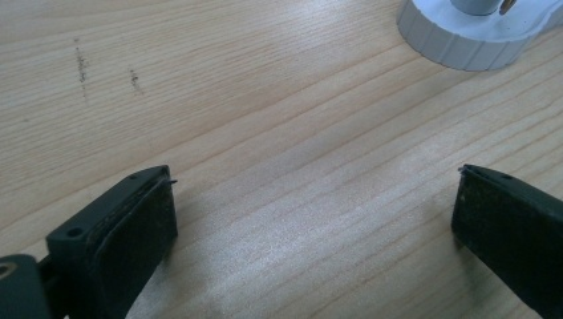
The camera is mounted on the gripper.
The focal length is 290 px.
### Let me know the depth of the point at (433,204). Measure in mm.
The point at (433,204) sits about 98 millimeters away.

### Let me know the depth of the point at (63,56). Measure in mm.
The point at (63,56) sits about 131 millimeters away.

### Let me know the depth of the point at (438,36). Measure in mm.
The point at (438,36) sits about 119 millimeters away.

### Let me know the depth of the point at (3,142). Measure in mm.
The point at (3,142) sits about 111 millimeters away.

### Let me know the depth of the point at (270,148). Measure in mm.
The point at (270,148) sits about 109 millimeters away.

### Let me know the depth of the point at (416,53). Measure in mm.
The point at (416,53) sits about 129 millimeters away.

